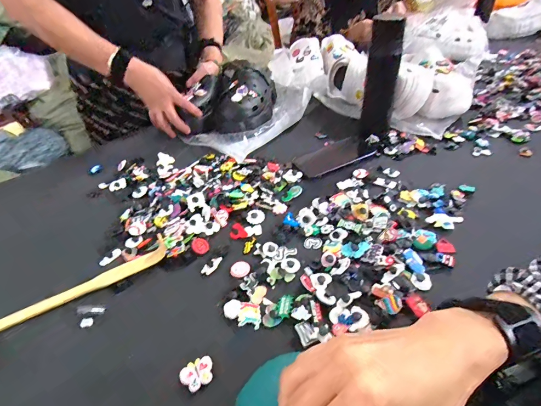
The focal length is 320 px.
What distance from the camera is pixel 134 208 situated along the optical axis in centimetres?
55.5

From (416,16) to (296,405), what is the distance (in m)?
1.197

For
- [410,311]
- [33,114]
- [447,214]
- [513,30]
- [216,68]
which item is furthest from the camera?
[33,114]

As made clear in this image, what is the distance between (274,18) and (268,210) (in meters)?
1.355

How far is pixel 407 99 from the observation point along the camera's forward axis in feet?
2.197

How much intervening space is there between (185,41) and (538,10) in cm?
119.9

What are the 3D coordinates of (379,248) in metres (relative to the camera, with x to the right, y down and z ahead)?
(0.155, 0.064, 0.449)

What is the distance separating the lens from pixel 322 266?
438mm

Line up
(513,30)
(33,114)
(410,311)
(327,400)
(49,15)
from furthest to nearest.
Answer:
1. (33,114)
2. (513,30)
3. (49,15)
4. (410,311)
5. (327,400)

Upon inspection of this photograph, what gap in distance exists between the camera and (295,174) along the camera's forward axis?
1.956 feet

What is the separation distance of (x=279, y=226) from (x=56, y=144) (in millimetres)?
1974

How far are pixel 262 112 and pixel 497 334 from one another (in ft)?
2.082

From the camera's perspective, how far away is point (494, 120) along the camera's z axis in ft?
2.310

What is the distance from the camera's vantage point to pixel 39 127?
1958mm

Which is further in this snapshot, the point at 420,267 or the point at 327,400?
the point at 420,267

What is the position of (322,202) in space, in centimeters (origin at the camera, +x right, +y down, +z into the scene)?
(8.9, -0.1, 53.9)

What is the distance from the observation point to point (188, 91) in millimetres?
784

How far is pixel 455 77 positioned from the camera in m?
0.698

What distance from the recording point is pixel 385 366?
0.196 meters

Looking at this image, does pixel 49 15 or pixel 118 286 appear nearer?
pixel 118 286

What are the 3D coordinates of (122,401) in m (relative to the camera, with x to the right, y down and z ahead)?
(-0.156, 0.209, 0.333)

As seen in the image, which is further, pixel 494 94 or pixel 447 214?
pixel 494 94

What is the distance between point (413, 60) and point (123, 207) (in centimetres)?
70.3
